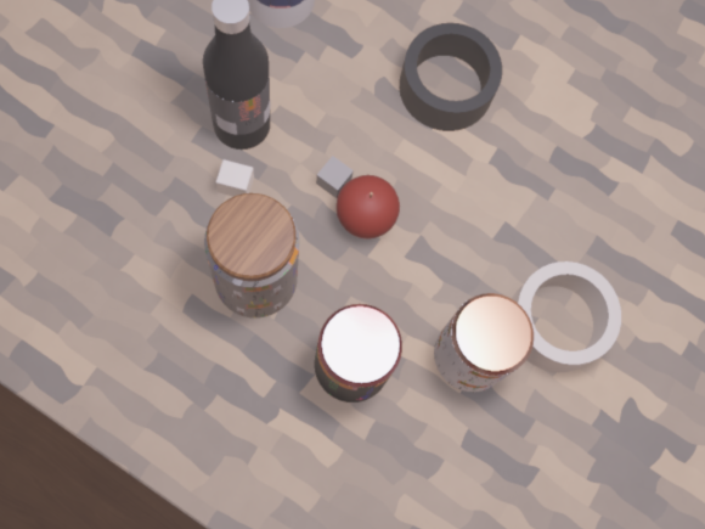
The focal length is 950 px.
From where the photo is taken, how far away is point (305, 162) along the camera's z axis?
988 mm

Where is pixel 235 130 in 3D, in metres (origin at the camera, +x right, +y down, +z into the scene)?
(-0.116, -0.132, 0.940)

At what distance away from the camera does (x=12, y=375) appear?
909 millimetres

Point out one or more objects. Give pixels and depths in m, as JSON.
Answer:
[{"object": "cube", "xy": [333, 176], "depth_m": 0.958}, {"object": "jar", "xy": [253, 254], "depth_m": 0.803}, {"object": "can", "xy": [484, 342], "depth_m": 0.837}]

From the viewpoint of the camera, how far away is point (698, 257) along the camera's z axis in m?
0.99

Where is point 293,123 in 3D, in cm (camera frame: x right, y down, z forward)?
(-6.2, -14.8, 99.9)

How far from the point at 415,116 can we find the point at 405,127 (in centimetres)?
1.5

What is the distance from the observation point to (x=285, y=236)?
31.88 inches

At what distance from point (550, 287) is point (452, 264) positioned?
10.2 cm

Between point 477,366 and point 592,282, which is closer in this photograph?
point 477,366

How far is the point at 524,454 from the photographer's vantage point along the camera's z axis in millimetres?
924

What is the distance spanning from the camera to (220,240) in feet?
2.64

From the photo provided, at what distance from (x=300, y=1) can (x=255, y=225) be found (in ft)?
0.99

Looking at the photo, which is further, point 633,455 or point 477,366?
point 633,455

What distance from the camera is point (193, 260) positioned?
952 millimetres

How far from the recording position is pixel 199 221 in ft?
3.16

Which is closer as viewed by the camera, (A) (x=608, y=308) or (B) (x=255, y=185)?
(A) (x=608, y=308)

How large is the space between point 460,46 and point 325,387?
38.9 cm
